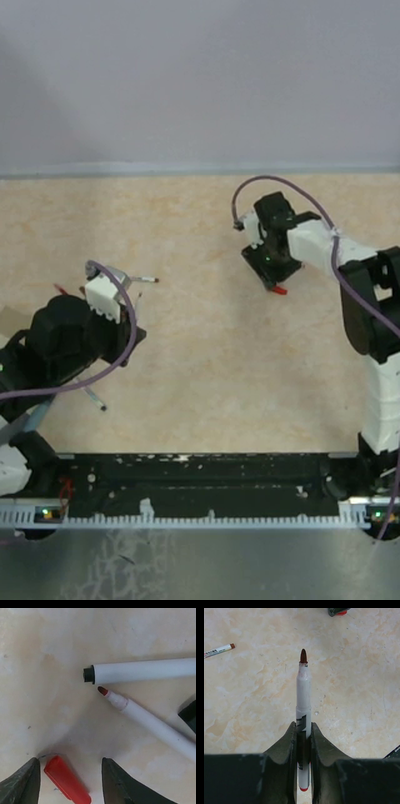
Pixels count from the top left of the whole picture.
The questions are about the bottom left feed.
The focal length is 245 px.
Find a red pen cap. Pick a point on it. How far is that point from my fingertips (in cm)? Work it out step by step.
Where the fingertips would meet: at (71, 758), depth ≈ 14.9 cm
Red pen cap: at (67, 781), depth ≈ 15.0 cm
Ahead = object depth − fingertip depth = 15.0 − 14.9 = 0.1 cm
Right of the fingertips ≈ -0.3 cm
Down from the fingertips ≈ 1.4 cm
Total distance = √(ahead² + right² + down²) = √(0.1² + (-0.3)² + 1.4²) = 1.4 cm
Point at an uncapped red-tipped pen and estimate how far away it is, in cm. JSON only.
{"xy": [152, 725], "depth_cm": 13.8}
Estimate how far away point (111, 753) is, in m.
0.153
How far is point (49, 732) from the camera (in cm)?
14.1
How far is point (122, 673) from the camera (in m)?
0.122
